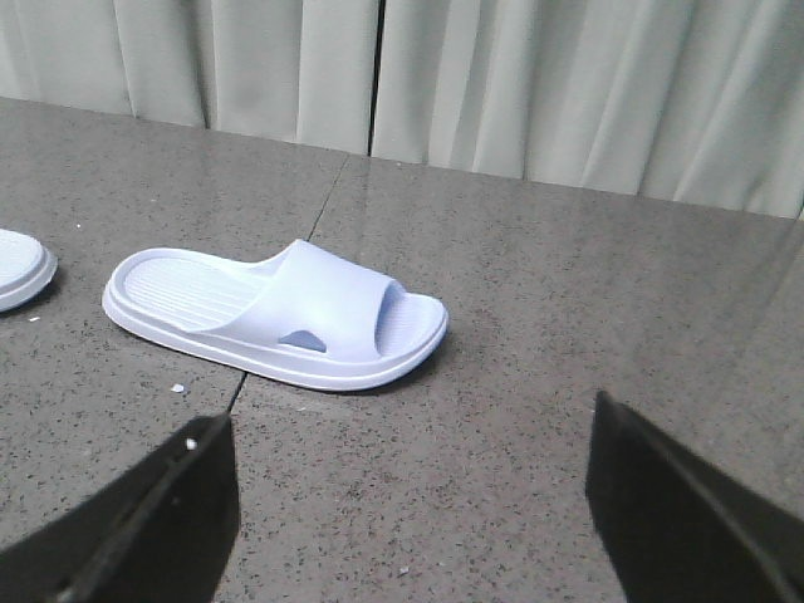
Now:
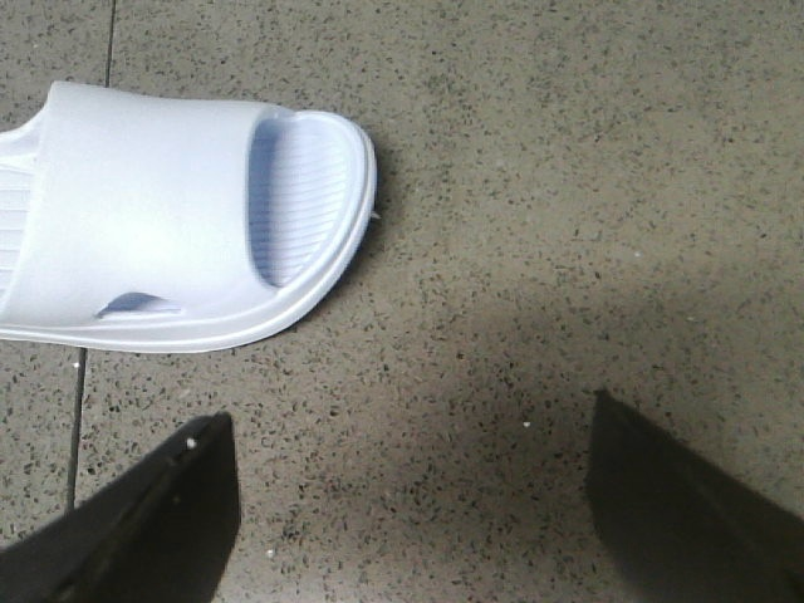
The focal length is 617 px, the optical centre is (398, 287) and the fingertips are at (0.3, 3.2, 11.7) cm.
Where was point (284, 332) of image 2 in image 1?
[372, 392]
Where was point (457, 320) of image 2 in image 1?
[479, 415]
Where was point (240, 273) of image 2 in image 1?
[366, 337]
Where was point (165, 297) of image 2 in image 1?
[321, 338]
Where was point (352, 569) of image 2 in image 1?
[390, 522]
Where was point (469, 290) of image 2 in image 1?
[488, 403]
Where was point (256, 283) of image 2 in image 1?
[373, 346]
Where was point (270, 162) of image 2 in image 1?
[389, 307]
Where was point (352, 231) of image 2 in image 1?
[428, 343]
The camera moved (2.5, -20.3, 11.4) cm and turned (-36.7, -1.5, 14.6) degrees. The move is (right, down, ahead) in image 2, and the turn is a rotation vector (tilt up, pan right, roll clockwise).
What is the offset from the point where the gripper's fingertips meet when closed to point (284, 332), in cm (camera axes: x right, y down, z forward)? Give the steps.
Match in image 1: (372, 392)
Lens distortion: small
Corrected for the turn = (372, 392) rotated by (36.7, 1.5, -14.6) degrees = (361, -21)
Shift in y = -21 - 332 = -353 px
Pixels from centre = -21 - 287 = -308 px
Depth = (focal length * move down - pixels from centre * move ahead) / shift = (617 * (-20.3) - (-308) * 11.4) / (-353) = (-12525.1 - (-3511.2)) / (-353) = -9013.9 / (-353) = 25.5 cm
Right of the camera = (x - centre x) * depth / focal length = (284 - 398) * 25.5 / 617 = -4.7 cm
Down from the camera = (y - centre y) * depth / focal length = (332 - 287) * 25.5 / 617 = 1.9 cm
Offset = (right, down, depth) - fingertips = (-4.7, 1.9, 25.5) - (0.3, 3.2, 11.7) = (-5.0, -1.3, 13.8) cm
Is that point where the fingertips would close? no
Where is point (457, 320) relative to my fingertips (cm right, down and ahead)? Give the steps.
Match in image 1: (479, 415)
Lens distortion: small
Corrected for the turn = (479, 415) rotated by (36.7, 1.5, -14.6) degrees = (482, -27)
Shift in y = -27 - 320 = -347 px
Pixels from centre = -27 - 287 = -314 px
Depth = (focal length * move down - pixels from centre * move ahead) / shift = (617 * (-20.3) - (-314) * 11.4) / (-347) = (-12525.1 - (-3579.6)) / (-347) = -8945.5 / (-347) = 25.8 cm
Right of the camera = (x - centre x) * depth / focal length = (457 - 398) * 25.8 / 617 = 2.5 cm
Down from the camera = (y - centre y) * depth / focal length = (320 - 287) * 25.8 / 617 = 1.4 cm
Offset = (right, down, depth) - fingertips = (2.5, 1.4, 25.8) - (0.3, 3.2, 11.7) = (2.2, -1.8, 14.1) cm
Is that point where the fingertips would close? no
